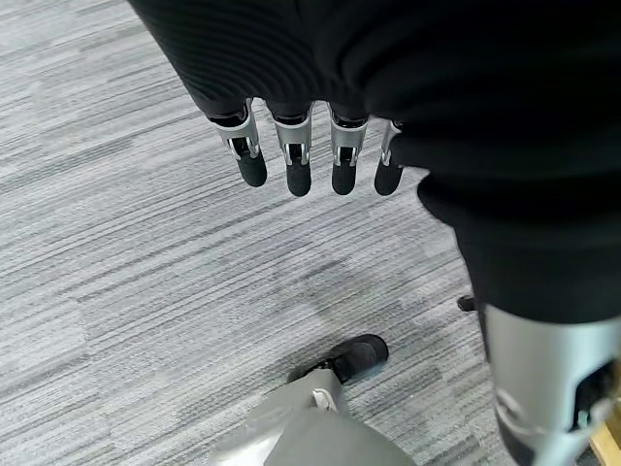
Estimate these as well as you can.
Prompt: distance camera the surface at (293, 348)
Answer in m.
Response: Approximately 0.523 meters

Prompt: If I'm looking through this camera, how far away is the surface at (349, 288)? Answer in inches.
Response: Approximately 21.5 inches

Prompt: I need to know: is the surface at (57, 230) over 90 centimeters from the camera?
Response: No

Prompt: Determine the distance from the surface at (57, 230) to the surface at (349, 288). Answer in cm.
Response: Approximately 55.4 centimeters

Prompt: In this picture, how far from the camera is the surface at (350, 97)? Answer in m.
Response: Approximately 0.072 meters

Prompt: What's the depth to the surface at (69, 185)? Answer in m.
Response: Approximately 0.588 meters

